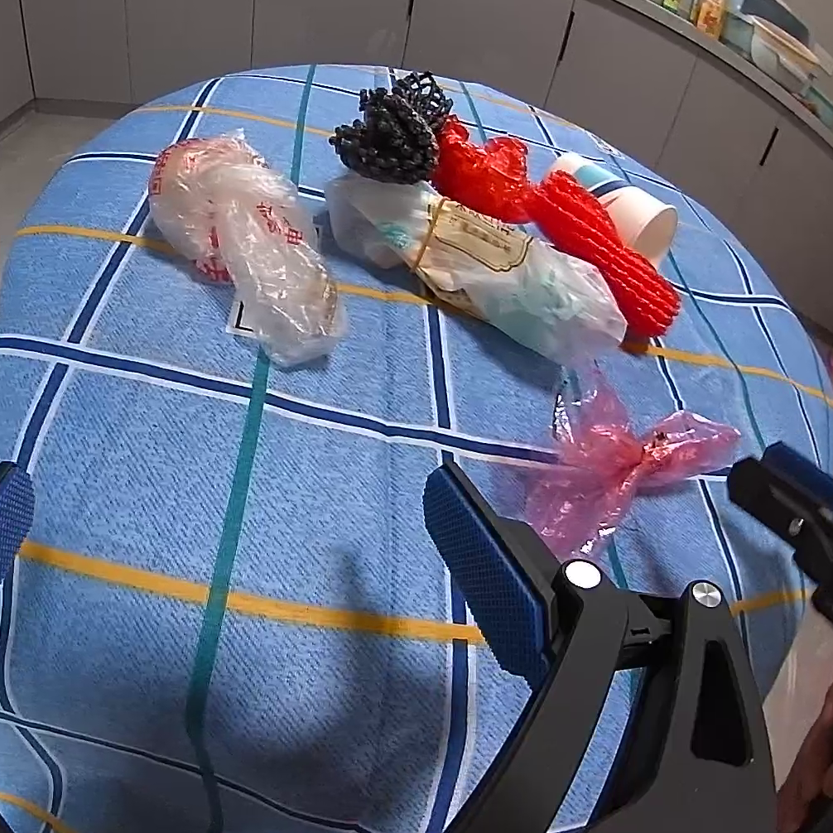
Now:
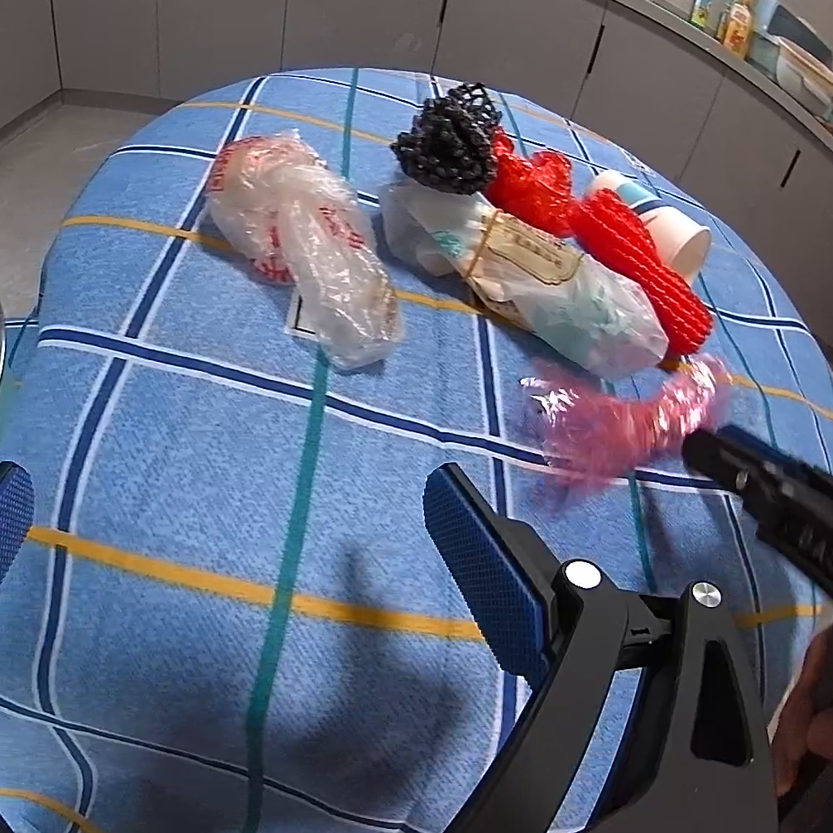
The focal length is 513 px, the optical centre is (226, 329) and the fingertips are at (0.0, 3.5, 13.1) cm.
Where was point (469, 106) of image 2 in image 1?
[416, 95]
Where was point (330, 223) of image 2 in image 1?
[268, 221]
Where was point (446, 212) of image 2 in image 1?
[390, 203]
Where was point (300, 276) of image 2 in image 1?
[237, 275]
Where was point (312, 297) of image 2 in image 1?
[250, 295]
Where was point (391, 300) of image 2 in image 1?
[330, 294]
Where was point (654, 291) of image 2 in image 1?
[615, 273]
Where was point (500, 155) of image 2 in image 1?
[451, 143]
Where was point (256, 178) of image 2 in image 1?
[191, 180]
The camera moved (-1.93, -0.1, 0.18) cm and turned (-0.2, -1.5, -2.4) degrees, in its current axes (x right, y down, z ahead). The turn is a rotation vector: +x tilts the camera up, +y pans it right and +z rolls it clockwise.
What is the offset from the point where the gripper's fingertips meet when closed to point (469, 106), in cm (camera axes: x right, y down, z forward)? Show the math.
In image 1: (416, 95)
Lens distortion: too large to triangulate
Depth by eye ≈ 25.6 cm
Right of the camera ≈ 14.3 cm
Down from the camera ≈ -13.1 cm
From the fingertips = (right, down, depth) - fingertips = (14.3, -13.1, 25.6) - (0.0, 3.5, 13.1) = (14.3, -16.6, 12.5) cm
Is that point where the fingertips would close? no
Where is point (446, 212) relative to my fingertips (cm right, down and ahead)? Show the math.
In image 1: (390, 203)
Lens distortion: too large to triangulate
Depth by eye ≈ 22.8 cm
Right of the camera ≈ 10.7 cm
Down from the camera ≈ -5.7 cm
From the fingertips = (right, down, depth) - fingertips = (10.7, -5.7, 22.8) - (0.0, 3.5, 13.1) = (10.7, -9.2, 9.7) cm
Is that point where the fingertips would close? no
